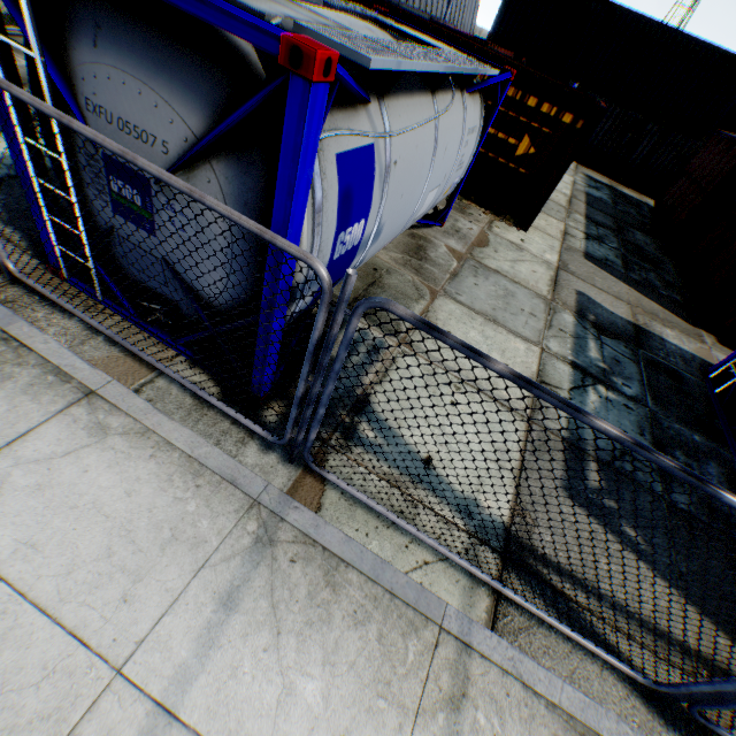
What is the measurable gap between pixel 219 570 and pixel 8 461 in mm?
1874

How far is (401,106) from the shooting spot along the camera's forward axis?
3.90 metres

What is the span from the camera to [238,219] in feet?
7.18

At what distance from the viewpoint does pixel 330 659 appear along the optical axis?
8.80 ft

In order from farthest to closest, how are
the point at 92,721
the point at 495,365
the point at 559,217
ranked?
the point at 559,217 > the point at 92,721 > the point at 495,365

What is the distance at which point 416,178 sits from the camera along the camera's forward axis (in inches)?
188

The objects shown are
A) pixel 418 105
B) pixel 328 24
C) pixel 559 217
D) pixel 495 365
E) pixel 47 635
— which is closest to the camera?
pixel 495 365

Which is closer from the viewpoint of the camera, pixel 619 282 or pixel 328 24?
pixel 328 24

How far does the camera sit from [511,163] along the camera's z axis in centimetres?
958

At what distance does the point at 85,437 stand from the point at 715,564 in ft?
22.7

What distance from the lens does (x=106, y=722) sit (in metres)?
2.17

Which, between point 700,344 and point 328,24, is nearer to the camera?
point 328,24

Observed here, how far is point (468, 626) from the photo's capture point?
3109mm

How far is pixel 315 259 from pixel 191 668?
2770 mm

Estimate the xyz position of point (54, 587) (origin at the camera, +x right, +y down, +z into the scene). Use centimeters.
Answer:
(-212, 148, 249)

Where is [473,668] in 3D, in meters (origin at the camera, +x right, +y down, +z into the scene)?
(0.83, 2.38, 2.91)

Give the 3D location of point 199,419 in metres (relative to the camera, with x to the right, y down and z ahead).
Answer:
(-1.66, 0.50, 3.62)

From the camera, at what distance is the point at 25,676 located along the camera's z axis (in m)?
2.19

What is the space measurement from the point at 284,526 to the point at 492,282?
6323 millimetres

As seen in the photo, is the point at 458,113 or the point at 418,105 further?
the point at 458,113

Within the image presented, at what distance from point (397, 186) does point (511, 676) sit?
482cm

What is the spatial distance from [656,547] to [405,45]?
638cm

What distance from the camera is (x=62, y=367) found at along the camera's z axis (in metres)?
3.55
